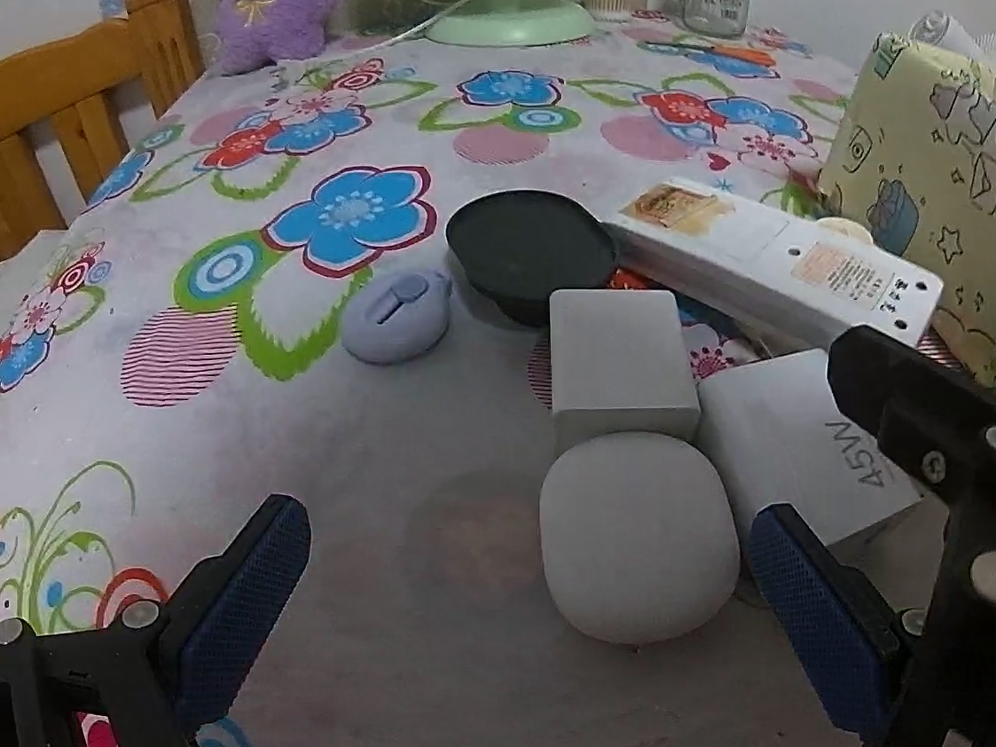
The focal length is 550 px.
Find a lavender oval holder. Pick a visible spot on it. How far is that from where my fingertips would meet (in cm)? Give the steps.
Where the fingertips would meet: pixel (524, 488), depth ~ 13.1 cm
Lavender oval holder: pixel (401, 315), depth ~ 18.0 cm
Ahead = object depth - fingertip depth = 18.0 - 13.1 = 4.9 cm
Right of the fingertips ~ -4.1 cm
Down from the fingertips ~ -4.5 cm
Distance = sqrt(ahead**2 + right**2 + down**2) = sqrt(4.9**2 + (-4.1)**2 + (-4.5)**2) = 7.8 cm
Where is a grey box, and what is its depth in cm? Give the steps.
Location: (623, 359)
Opposite edges: (551, 373), (688, 357)
Apparent span = sqrt((688 - 551)**2 + (373 - 357)**2) = 138 px
Actual span ~ 3.8 cm
Distance from the camera = focal length * actual span / apparent span = 550 * 3.8 / 138 = 15.1 cm
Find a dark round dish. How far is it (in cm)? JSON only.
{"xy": [531, 248], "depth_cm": 19.5}
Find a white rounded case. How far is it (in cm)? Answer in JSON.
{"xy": [640, 538], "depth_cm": 11.2}
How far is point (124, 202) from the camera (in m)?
0.28
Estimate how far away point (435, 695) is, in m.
0.11
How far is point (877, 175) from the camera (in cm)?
19.1
